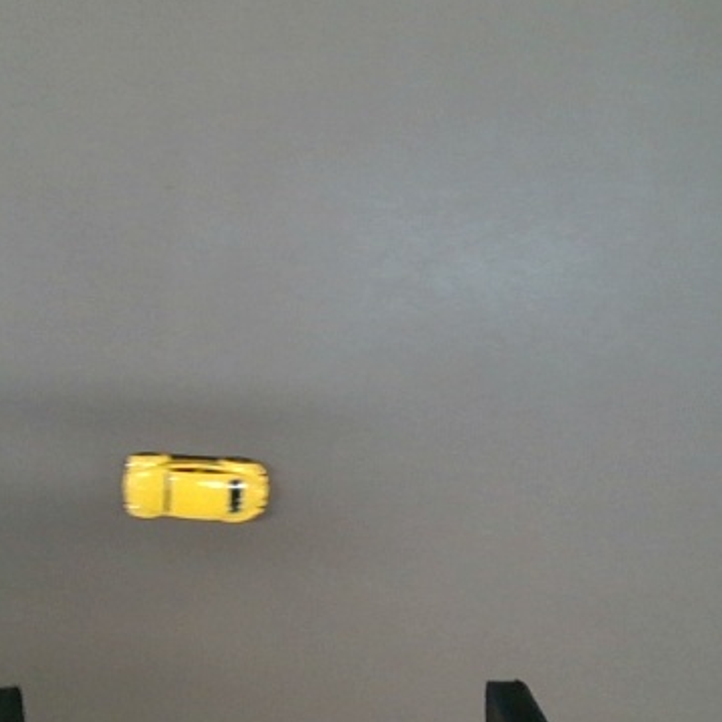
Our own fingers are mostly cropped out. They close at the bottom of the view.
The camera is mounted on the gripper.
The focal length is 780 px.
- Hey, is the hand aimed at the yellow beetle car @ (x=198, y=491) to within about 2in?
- no
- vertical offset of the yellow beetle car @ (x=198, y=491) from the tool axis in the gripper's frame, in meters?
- 0.045m down.
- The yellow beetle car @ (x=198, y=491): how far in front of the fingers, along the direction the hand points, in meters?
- 0.402m.
